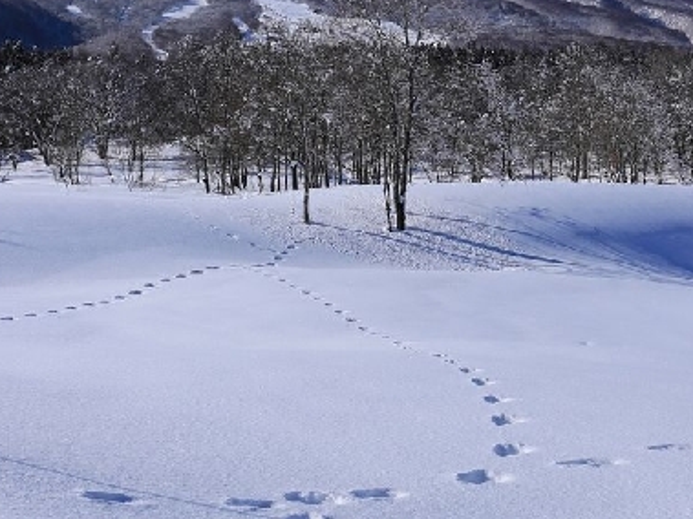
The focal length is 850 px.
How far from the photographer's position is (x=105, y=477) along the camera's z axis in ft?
20.0

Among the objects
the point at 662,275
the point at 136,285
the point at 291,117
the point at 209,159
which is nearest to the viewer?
the point at 136,285

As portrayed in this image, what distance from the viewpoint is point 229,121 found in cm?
6037

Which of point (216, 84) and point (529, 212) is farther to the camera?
point (216, 84)

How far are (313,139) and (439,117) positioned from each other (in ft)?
68.7

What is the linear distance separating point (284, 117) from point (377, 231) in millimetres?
19983

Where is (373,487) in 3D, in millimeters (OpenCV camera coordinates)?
(204, 1707, 6434)

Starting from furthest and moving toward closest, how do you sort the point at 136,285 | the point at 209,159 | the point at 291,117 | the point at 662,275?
the point at 209,159 → the point at 291,117 → the point at 662,275 → the point at 136,285

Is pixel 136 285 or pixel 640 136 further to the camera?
pixel 640 136

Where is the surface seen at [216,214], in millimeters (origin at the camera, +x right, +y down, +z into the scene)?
(-5501, -1916, 35725)

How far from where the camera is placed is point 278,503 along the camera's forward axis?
5.96 m

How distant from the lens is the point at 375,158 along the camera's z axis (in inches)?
2255

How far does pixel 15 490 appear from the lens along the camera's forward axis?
5.54 m

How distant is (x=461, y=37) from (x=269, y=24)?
83.7 feet

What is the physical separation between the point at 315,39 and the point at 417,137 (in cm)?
3584

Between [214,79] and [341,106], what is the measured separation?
31890mm

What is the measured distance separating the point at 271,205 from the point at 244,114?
64.7ft

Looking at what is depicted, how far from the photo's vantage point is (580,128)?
7740cm

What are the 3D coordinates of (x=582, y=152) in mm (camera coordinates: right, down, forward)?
(21960, -10018, 78971)

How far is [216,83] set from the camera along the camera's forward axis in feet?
248

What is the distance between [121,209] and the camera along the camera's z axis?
3383 cm

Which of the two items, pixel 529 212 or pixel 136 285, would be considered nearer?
pixel 136 285

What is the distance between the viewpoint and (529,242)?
36.2 metres
